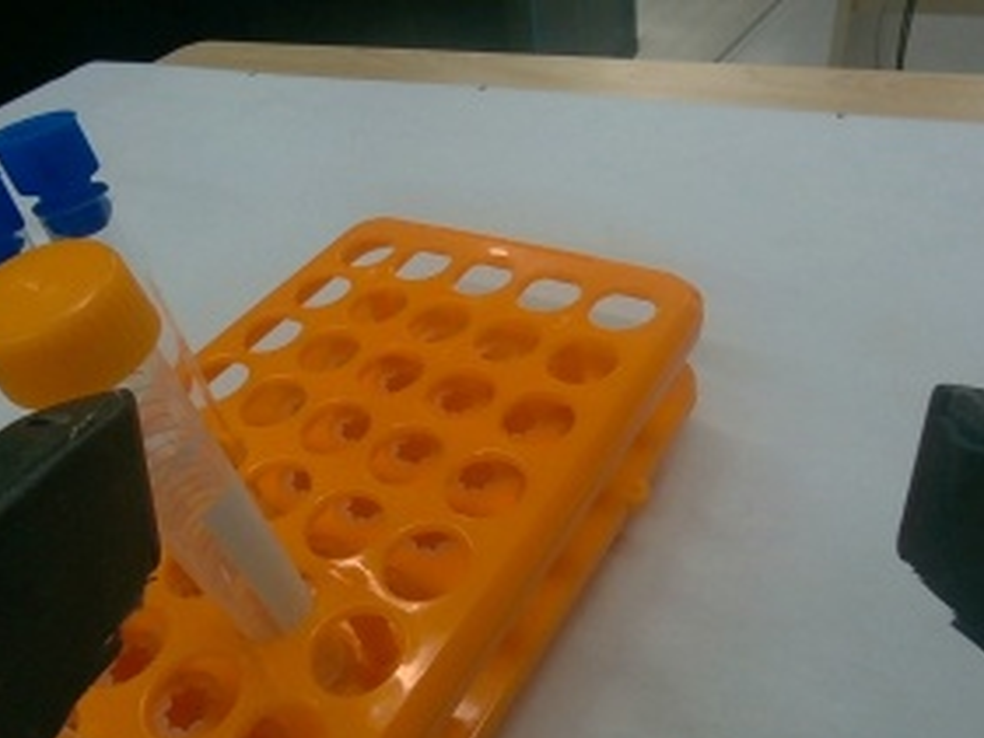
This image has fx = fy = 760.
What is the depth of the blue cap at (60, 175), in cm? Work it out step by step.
Physical size ≈ 1.4 cm
Endpoints: (26, 191), (96, 159)
Size in the image = √((96 − 26)² + (191 − 159)²) = 77 px
Depth = focal length × physical size ÷ size in the image = 760 × 1.4 ÷ 77 = 13.8 cm
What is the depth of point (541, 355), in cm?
19.3
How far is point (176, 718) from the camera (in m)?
0.14
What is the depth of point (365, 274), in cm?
23.5
